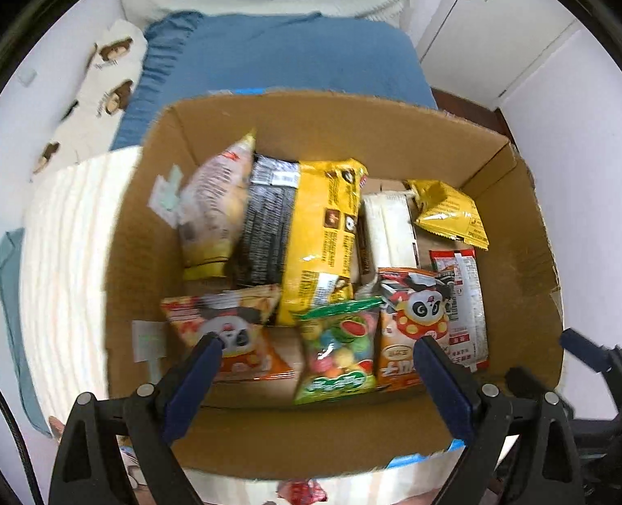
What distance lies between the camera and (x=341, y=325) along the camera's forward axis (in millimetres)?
185

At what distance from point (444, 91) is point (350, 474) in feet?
6.616

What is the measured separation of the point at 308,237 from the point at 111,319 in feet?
0.508

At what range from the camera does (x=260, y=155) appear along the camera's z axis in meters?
0.220

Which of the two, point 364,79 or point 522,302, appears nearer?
point 522,302

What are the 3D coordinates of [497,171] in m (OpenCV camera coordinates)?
(0.195, -0.089, 0.201)

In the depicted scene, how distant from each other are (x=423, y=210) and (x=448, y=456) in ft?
0.975

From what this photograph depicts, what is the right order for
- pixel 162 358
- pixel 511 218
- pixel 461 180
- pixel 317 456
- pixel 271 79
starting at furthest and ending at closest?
pixel 271 79 > pixel 461 180 > pixel 511 218 > pixel 162 358 > pixel 317 456

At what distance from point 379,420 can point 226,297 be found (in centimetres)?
13.9

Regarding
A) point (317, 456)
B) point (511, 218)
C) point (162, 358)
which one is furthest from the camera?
point (511, 218)

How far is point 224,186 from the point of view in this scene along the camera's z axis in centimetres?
18.5

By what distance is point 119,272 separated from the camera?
123mm

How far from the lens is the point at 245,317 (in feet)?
0.504

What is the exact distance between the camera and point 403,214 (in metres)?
0.219

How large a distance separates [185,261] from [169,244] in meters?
0.024

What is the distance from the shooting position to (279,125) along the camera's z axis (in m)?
0.190

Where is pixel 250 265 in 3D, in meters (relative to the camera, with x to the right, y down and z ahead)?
(-0.047, 0.010, 0.191)

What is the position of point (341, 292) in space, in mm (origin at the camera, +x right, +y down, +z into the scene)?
(25, 32, 199)

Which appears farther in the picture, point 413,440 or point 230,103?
point 230,103

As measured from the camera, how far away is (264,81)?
0.659m

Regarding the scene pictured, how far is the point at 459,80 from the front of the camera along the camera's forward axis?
47.16 inches

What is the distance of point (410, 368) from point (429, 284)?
0.247ft
